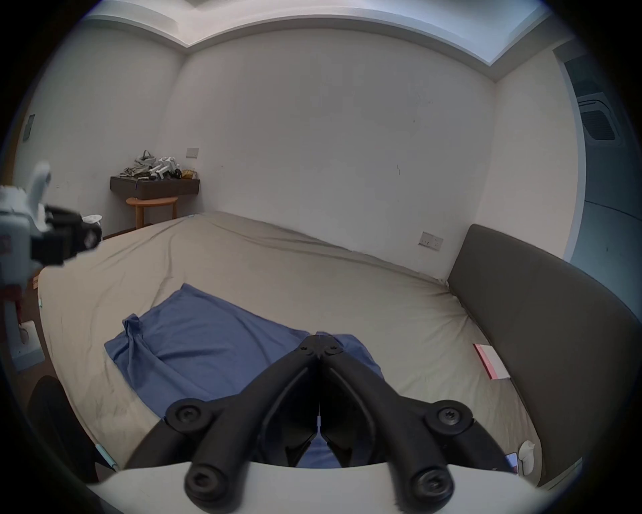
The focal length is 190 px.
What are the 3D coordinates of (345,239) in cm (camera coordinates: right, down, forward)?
(17.9, -13.1, 135.1)

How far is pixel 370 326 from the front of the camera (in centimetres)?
62.5

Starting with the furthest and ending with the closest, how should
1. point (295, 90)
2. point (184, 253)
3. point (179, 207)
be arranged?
point (179, 207), point (295, 90), point (184, 253)

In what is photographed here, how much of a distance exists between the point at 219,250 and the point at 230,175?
870 mm

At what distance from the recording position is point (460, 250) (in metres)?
1.15

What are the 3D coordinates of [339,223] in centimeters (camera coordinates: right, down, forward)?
(12.9, -24.1, 132.6)

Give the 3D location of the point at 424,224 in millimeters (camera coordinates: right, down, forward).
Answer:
(730, -232, 1200)

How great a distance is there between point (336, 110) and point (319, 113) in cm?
12.2

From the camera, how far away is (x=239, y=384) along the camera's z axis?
318 mm

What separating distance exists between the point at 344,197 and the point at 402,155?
0.51 metres

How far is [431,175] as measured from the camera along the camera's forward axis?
42.66 inches

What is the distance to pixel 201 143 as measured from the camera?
131.9 cm

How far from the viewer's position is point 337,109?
1064 mm

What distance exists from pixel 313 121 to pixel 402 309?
131.2 centimetres

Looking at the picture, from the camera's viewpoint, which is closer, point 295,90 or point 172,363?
point 172,363

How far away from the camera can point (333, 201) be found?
1.28 meters

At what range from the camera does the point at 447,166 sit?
103.3 cm

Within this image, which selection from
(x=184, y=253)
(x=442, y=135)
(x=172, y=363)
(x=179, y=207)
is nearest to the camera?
(x=172, y=363)

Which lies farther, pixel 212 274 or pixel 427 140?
pixel 427 140

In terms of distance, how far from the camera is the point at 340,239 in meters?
1.36

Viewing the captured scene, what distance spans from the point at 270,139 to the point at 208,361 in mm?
1432

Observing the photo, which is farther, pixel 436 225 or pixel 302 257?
pixel 436 225

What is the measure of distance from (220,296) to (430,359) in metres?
0.73
